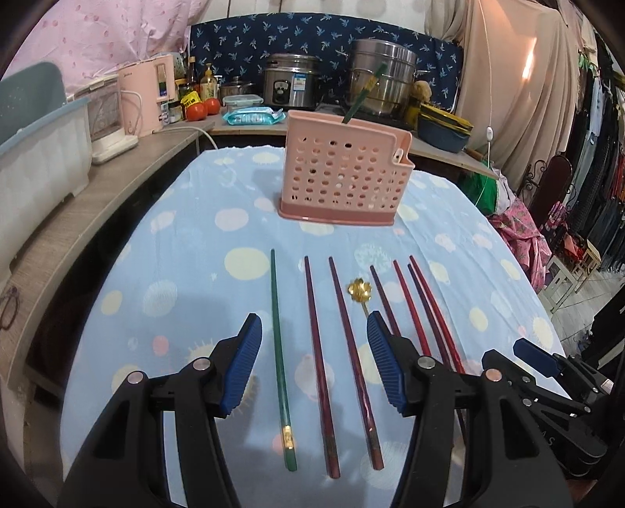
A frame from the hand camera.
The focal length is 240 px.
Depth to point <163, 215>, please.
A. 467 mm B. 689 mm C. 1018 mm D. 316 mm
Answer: D.
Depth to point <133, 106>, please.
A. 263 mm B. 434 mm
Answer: B.
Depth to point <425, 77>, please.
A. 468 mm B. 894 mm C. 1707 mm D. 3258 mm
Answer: B.
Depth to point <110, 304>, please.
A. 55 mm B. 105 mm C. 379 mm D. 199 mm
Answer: D.
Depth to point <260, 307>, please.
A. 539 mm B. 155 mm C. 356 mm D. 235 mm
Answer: D.
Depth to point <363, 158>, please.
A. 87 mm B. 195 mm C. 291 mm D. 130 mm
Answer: C.
